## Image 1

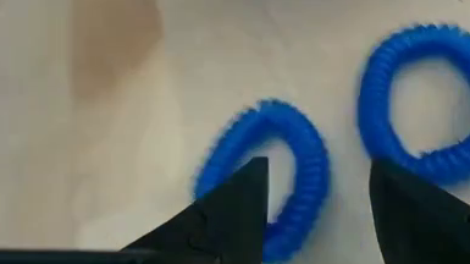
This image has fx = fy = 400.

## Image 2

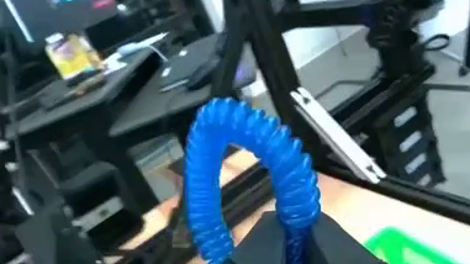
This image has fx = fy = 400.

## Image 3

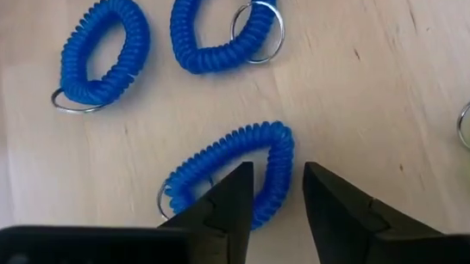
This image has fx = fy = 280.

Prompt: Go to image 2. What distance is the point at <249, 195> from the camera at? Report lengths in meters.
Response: 0.524 m.

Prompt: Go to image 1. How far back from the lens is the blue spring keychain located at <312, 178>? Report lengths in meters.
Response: 0.116 m.

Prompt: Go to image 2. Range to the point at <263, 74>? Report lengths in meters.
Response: 0.502 m.

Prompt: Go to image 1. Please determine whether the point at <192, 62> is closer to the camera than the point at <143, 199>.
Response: No.

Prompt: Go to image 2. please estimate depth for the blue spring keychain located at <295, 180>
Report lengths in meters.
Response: 0.092 m.

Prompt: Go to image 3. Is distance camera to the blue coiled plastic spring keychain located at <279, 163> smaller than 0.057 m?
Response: No.

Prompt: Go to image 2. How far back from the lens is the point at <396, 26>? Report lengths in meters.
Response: 0.596 m.

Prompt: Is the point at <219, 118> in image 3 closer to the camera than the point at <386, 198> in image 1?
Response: No.

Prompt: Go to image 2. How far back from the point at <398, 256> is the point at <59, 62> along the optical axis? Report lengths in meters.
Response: 0.977 m.

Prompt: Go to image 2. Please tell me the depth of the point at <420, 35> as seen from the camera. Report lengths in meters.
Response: 0.626 m.

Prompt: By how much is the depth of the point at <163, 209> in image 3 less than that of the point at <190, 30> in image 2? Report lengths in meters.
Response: 3.276 m.

